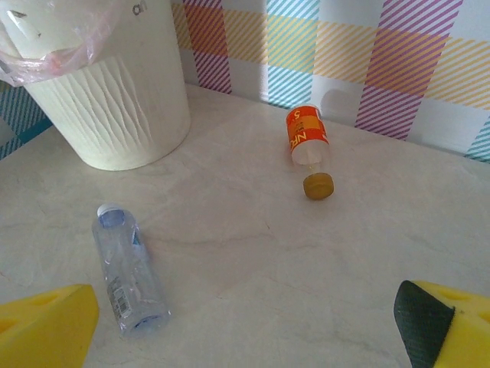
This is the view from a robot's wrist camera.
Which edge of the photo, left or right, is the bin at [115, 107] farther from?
right

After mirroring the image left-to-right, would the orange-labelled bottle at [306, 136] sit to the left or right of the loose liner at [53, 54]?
left

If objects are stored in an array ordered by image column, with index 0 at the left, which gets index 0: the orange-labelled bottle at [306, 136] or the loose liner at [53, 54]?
the loose liner

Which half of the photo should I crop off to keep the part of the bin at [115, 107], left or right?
right

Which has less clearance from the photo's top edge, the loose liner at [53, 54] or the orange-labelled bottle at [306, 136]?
the loose liner

